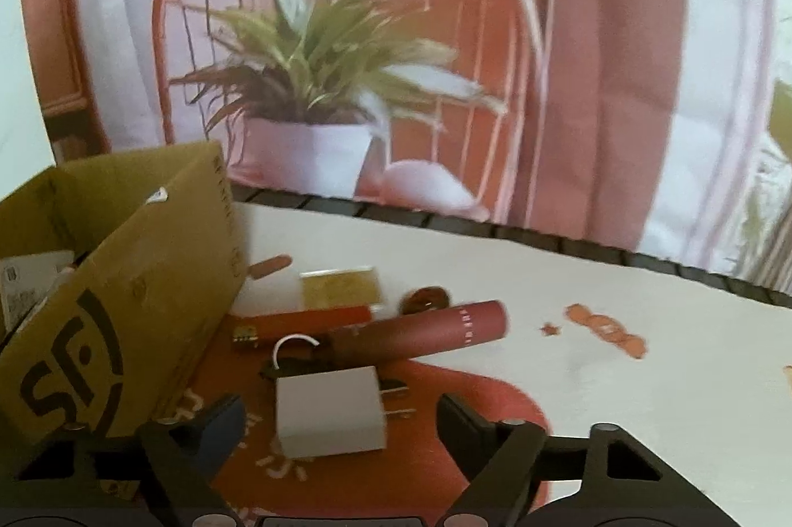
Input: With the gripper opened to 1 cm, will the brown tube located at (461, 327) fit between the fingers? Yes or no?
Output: No.
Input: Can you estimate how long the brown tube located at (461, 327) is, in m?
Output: Best guess, 0.106 m.
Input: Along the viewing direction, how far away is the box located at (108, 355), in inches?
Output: 6.0 in or so.
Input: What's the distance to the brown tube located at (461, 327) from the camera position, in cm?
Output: The camera is 22.2 cm from the brown tube located at (461, 327).
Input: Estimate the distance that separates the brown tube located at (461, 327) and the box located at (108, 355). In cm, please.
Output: 17.2 cm
